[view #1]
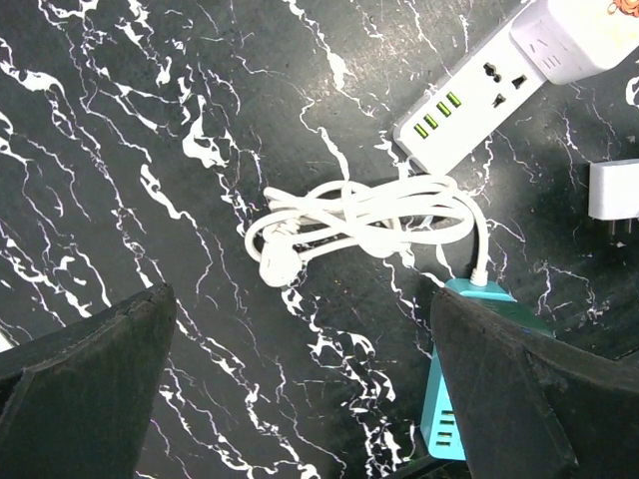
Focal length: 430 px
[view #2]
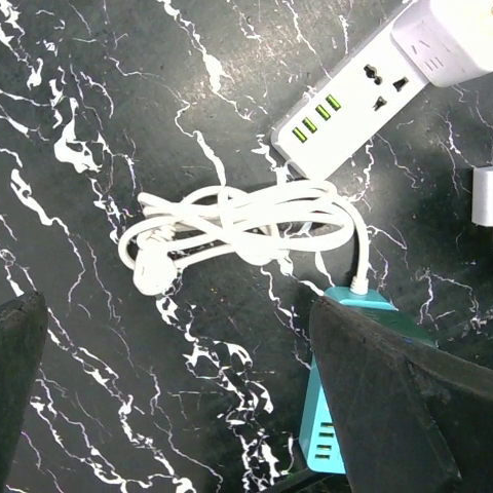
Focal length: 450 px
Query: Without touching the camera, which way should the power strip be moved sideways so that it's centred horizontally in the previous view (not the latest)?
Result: left
